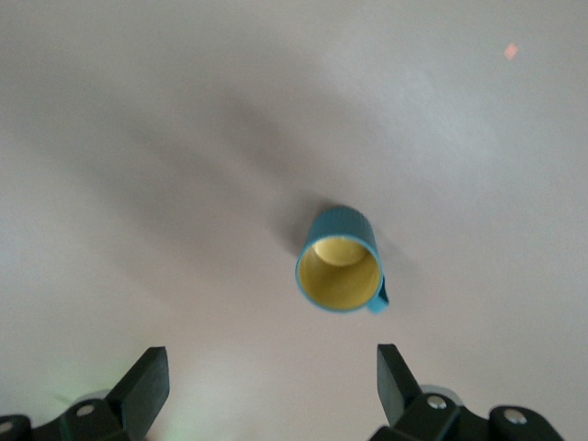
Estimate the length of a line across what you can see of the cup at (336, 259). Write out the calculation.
True span: about 11.2 cm
Endpoints: (328, 209), (345, 311)
Span in the image = sqrt((345 - 328)^2 + (311 - 209)^2) = 103 px
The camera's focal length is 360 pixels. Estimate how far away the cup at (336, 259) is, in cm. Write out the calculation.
Distance from the camera = focal length * true span / span in the image = 360 * 11.2 / 103 = 39.1 cm
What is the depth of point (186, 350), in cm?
50.5
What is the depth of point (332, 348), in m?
0.466
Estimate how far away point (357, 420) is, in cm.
50.1
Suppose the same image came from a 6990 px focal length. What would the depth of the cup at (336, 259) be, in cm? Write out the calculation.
Distance from the camera = focal length * true span / span in the image = 6990 * 11.2 / 103 = 760.1 cm
